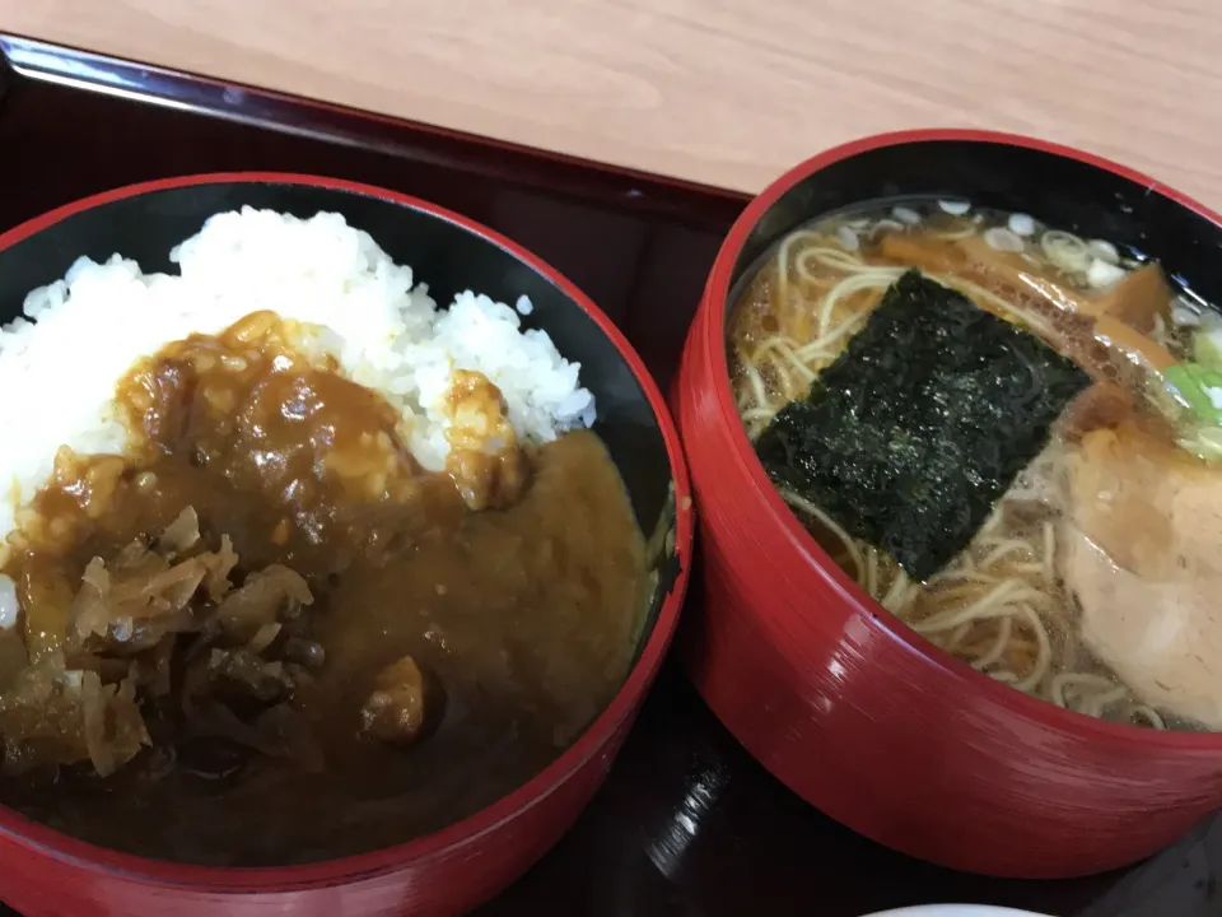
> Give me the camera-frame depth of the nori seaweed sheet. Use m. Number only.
0.316
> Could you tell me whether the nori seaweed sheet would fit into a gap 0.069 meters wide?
yes
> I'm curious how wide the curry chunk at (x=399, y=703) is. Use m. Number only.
0.015
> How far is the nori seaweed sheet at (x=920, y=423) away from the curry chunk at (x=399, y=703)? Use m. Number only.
0.112
